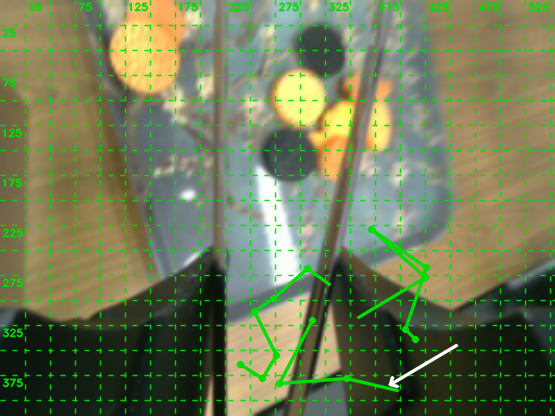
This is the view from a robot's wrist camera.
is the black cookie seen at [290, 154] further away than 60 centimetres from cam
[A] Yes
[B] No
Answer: B
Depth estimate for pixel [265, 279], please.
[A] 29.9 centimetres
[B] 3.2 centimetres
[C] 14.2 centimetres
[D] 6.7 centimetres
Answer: A
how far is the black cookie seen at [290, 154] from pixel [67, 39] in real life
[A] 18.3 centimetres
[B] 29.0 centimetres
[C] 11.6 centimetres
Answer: A
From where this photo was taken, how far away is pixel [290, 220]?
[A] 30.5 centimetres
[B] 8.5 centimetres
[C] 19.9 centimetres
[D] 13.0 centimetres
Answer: A
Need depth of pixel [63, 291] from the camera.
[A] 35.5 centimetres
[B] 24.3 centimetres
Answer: B
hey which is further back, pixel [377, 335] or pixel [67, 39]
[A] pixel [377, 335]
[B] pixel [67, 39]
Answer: B
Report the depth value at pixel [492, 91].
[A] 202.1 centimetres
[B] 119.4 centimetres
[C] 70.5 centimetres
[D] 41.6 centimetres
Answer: D
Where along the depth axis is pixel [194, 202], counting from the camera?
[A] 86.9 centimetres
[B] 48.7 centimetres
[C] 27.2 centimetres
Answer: C
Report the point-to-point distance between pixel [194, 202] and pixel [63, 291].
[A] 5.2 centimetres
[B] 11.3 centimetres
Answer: B
